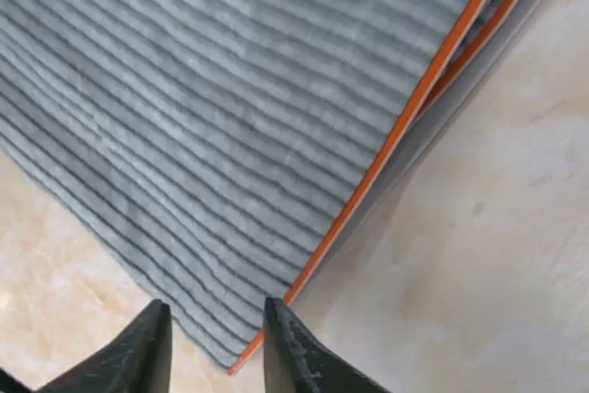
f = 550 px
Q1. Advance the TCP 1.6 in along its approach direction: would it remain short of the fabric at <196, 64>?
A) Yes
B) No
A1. A

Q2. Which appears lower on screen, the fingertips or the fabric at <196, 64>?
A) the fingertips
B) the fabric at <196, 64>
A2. A

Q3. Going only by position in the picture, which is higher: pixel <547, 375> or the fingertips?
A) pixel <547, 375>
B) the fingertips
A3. B

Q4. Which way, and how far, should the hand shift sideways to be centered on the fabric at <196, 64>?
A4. Left: 0.3 in

